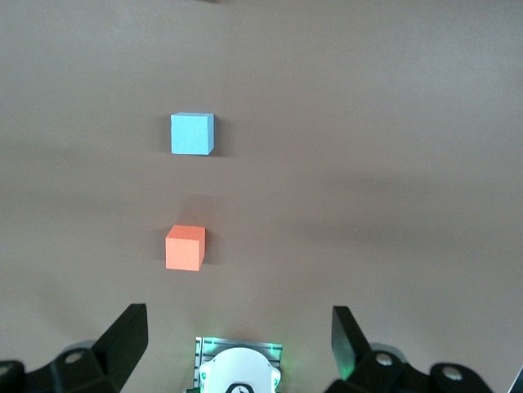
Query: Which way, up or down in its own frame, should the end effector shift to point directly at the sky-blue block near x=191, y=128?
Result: up
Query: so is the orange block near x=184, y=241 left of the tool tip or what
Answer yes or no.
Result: yes
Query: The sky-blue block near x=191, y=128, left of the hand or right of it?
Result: left
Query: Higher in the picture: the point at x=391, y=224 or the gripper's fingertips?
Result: the point at x=391, y=224
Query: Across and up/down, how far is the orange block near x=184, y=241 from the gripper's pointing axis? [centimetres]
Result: left: 12.7 cm / down: 6.4 cm
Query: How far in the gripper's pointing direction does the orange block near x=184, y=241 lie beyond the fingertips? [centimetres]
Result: 39.8 cm
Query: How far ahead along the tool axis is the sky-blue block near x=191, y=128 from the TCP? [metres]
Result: 0.346 m
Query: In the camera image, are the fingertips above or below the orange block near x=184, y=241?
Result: below
